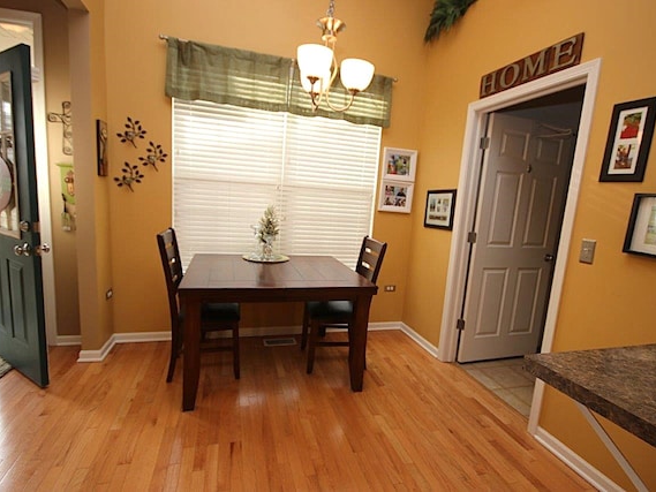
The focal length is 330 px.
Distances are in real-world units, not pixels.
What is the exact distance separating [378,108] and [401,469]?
2.82m

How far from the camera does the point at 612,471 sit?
1638mm

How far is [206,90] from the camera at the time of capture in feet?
8.92

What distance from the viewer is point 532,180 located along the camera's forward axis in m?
2.84

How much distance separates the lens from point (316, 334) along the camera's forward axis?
2461 millimetres

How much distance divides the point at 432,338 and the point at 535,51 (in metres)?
2.32

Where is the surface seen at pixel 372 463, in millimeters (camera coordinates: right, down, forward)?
(235, 1136, 1738)

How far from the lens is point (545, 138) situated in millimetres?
2840

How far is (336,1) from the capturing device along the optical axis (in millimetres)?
2937

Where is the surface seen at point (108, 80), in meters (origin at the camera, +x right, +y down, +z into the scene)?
(-1.68, -1.27, 2.56)

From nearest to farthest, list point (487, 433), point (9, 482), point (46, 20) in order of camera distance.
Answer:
point (9, 482)
point (487, 433)
point (46, 20)

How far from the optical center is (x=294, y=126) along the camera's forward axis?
9.92 ft

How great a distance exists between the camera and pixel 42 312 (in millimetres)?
2092

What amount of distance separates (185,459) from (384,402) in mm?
1253

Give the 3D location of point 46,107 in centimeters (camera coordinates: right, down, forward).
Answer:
(-211, -104, 251)

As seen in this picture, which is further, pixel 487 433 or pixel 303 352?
pixel 303 352

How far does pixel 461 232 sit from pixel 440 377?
1.19 meters

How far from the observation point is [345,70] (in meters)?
2.09

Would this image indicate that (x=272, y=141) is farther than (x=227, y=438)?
Yes

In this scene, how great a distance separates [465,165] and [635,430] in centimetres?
233

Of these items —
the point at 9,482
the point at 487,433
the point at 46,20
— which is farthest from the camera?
the point at 46,20

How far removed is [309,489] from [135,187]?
2.49 m

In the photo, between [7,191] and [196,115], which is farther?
[196,115]
